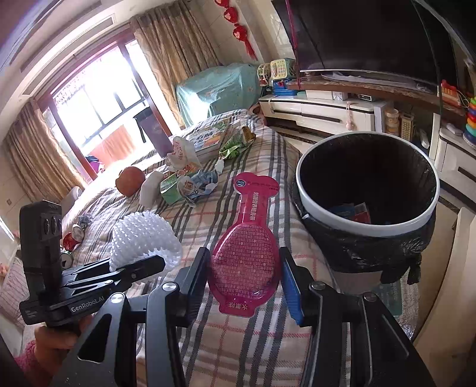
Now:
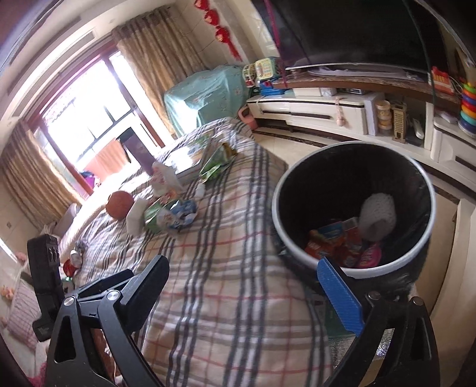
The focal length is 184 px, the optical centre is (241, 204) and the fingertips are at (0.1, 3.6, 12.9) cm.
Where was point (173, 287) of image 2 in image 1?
[188, 252]
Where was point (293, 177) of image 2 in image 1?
[313, 156]
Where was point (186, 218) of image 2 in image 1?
[206, 188]
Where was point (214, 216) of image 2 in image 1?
[233, 188]
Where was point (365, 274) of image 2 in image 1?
[384, 230]
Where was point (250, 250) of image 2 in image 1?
[272, 215]
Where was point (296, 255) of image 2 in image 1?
[321, 214]
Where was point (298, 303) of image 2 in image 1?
[321, 265]
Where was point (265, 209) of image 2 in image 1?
[285, 182]
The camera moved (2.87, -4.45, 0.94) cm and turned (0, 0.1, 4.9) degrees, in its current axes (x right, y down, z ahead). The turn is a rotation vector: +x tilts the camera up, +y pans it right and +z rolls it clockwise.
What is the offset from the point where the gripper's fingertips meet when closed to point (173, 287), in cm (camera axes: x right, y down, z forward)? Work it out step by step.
Same point in image 1: (188, 252)
Lens distortion: too large to triangulate
Depth ~ 22.4 cm
Right of the camera ~ -9.5 cm
Down from the camera ~ 11.5 cm
From the fingertips = (right, down, depth) - fingertips = (-9.5, 11.5, 22.4) - (0.1, 3.6, 12.9) = (-9.6, 7.9, 9.5) cm
Between the fingers? no
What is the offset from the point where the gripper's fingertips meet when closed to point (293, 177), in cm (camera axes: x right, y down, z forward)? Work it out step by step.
Same point in image 1: (313, 156)
Lens distortion: too large to triangulate
Depth ~ 25.0 cm
Right of the camera ~ 7.3 cm
Down from the camera ~ -3.8 cm
From the fingertips = (right, down, depth) - fingertips = (7.3, -3.8, 25.0) - (0.1, 3.6, 12.9) = (7.2, -7.4, 12.1) cm
Between the fingers? no
